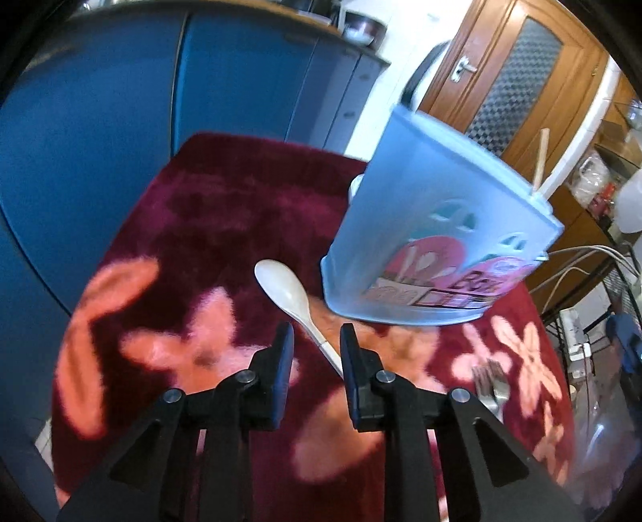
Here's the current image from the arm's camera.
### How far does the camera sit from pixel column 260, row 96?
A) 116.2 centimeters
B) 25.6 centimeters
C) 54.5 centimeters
C)

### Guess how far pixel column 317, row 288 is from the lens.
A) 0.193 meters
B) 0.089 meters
A)

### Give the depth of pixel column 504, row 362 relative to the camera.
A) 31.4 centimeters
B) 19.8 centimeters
B)

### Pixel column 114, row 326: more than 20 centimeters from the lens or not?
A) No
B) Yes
A)

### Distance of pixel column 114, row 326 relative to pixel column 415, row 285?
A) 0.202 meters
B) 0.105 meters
A)

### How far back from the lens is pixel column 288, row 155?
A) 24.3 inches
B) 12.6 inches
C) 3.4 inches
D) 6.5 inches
B)

